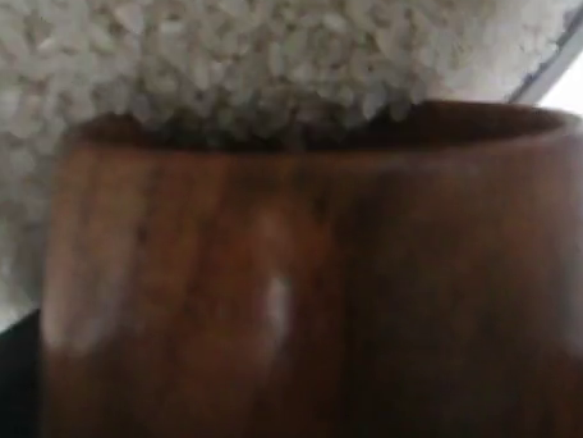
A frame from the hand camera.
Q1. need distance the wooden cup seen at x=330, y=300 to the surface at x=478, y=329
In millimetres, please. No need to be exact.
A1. Approx. 17 mm.

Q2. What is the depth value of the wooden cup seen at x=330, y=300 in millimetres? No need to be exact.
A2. Approx. 63 mm.

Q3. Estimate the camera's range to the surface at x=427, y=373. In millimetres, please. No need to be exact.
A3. Approx. 65 mm.

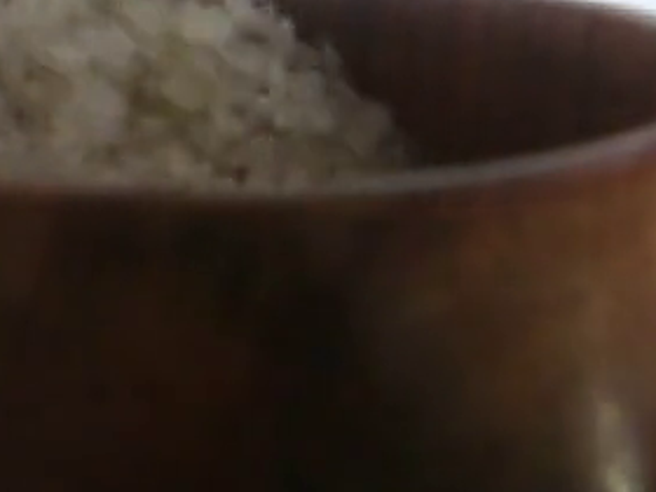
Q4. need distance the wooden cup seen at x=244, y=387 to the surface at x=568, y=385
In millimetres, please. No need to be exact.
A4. Approx. 19 mm.

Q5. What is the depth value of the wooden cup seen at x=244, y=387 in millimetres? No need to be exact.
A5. Approx. 62 mm.

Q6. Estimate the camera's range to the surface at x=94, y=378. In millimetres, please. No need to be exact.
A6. Approx. 62 mm.

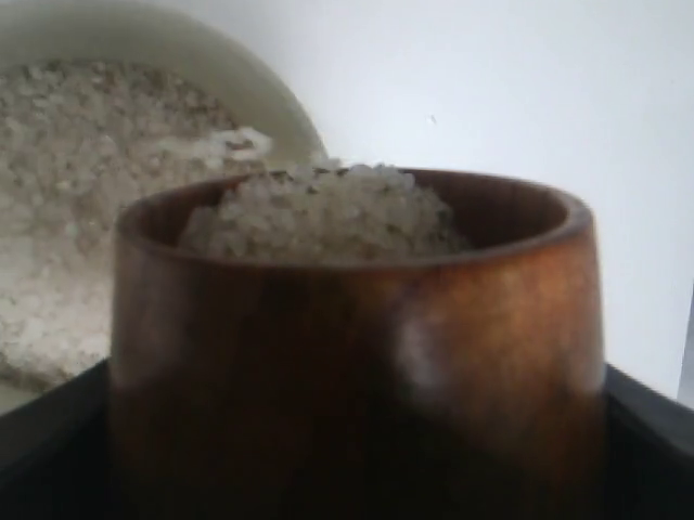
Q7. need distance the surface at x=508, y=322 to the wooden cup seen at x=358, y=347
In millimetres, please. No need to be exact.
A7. Approx. 19 mm.

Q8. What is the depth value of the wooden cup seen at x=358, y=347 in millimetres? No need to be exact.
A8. Approx. 61 mm.

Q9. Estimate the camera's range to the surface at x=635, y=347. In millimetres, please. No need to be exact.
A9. Approx. 396 mm.

